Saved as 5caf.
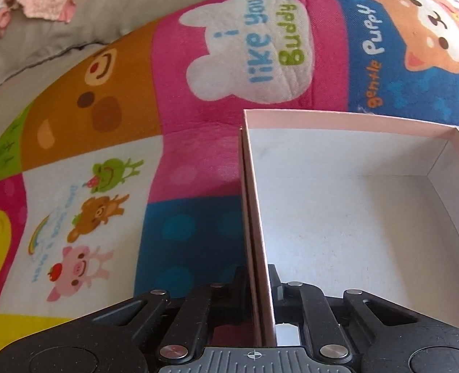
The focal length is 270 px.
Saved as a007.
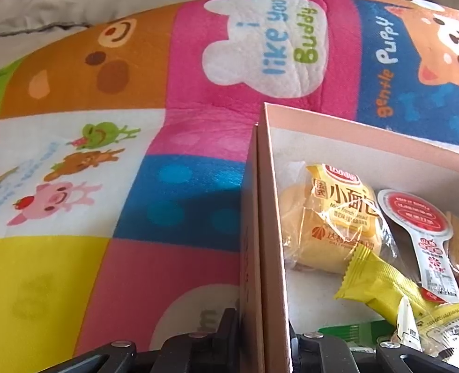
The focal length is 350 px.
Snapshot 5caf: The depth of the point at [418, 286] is 141 millimeters.
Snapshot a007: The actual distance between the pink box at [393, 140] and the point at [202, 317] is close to 169 millimeters.
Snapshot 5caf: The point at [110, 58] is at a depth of 257 millimeters.
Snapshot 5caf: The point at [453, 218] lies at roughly 171 millimeters from the camera.
